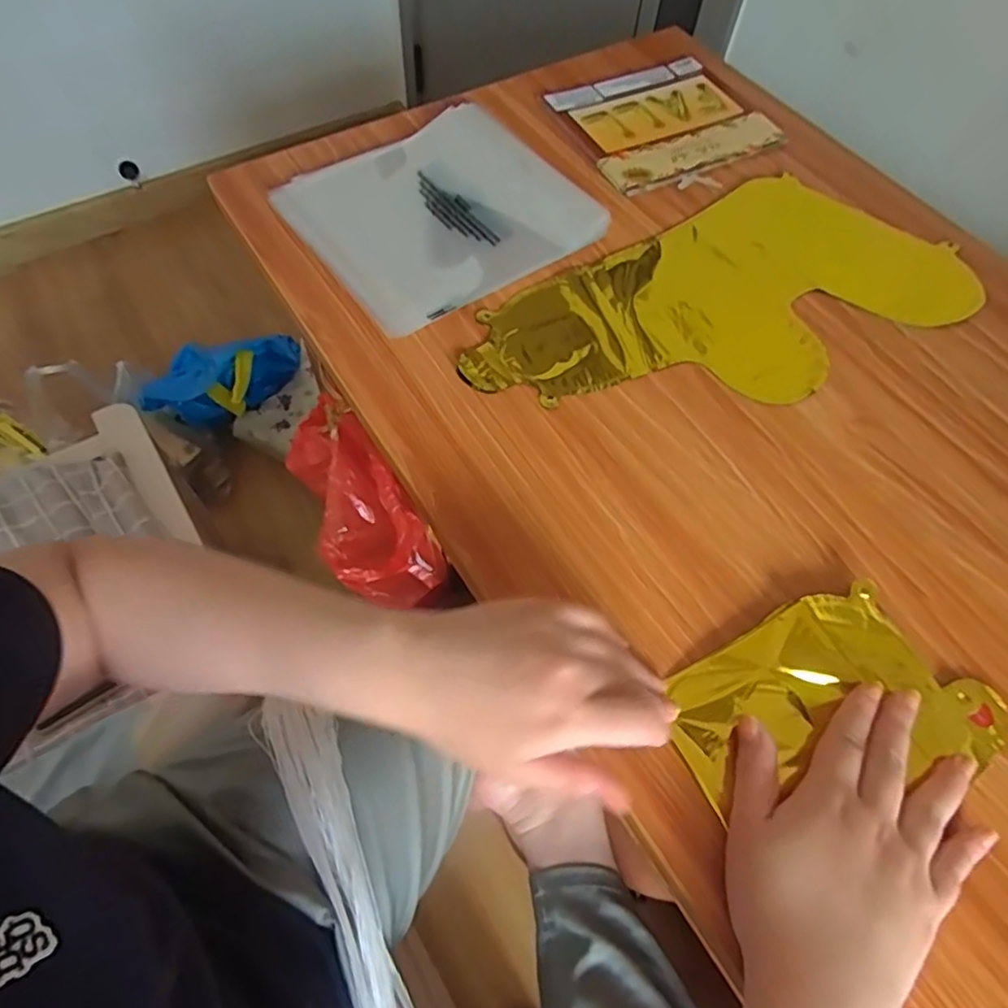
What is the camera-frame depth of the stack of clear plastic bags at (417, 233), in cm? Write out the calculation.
Edge pixels: (269, 196), (607, 224)
Actual size across the view ≈ 28.6 cm
Size in the image = √((607 - 269)² + (224 - 196)²) = 339 px
Focal length ≈ 630 px
Distance = focal length × actual size / size in the image = 630 × 28.6 / 339 = 53.2 cm
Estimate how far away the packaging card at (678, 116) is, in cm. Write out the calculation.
Edge pixels: (544, 96), (782, 140)
Actual size across the view ≈ 24.0 cm
Size in the image = √((782 - 544)² + (140 - 96)²) = 242 px
Distance = focal length × actual size / size in the image = 630 × 24.0 / 242 = 62.5 cm
